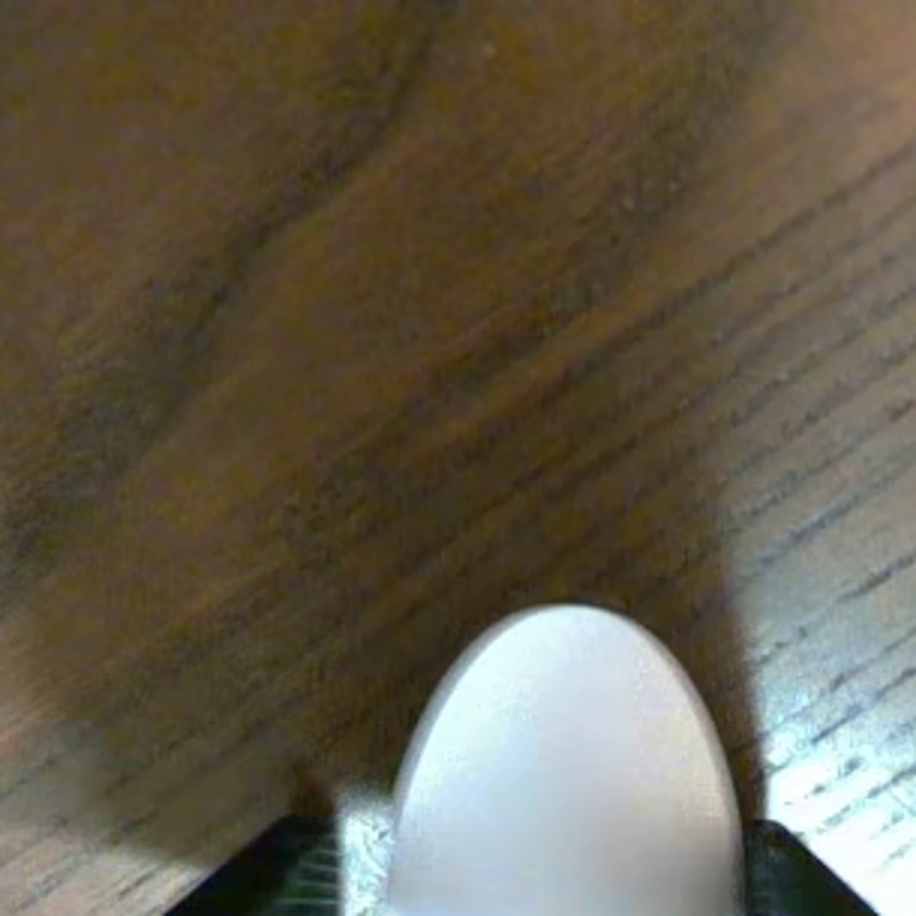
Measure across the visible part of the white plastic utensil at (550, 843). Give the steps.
Physical size ≈ 3.2 cm
Edges: (394, 843), (740, 843)
Apparent size = 740 - 394 = 346 px
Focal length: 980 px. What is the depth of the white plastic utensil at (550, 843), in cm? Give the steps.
Depth = focal length · physical size / apparent size = 980 · 3.2 / 346 = 9.1 cm
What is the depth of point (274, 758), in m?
0.094
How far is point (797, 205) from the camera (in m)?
0.078
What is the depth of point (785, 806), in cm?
9.6
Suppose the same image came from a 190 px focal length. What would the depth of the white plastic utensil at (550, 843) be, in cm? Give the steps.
Depth = focal length · physical size / apparent size = 190 · 3.2 / 346 = 1.8 cm
